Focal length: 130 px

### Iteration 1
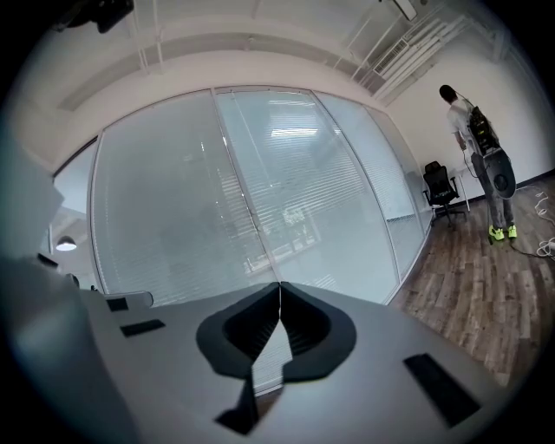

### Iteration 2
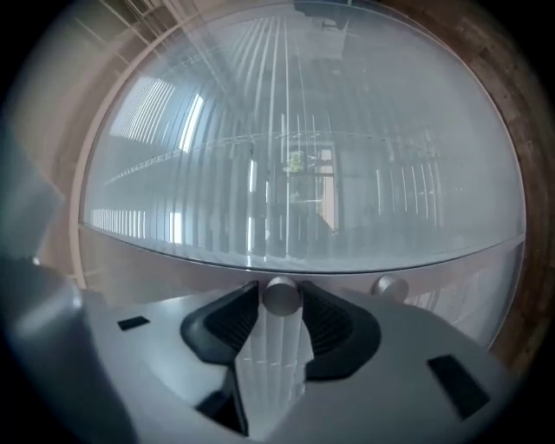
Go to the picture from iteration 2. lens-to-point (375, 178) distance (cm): 13
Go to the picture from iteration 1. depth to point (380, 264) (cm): 99
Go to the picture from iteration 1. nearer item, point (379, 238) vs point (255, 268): point (255, 268)
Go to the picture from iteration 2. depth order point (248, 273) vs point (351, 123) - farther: point (351, 123)
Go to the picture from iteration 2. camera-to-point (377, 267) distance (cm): 10
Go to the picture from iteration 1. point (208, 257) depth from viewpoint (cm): 65
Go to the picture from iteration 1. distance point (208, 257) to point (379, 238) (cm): 137
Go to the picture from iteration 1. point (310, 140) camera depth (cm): 99
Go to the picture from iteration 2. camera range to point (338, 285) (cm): 9
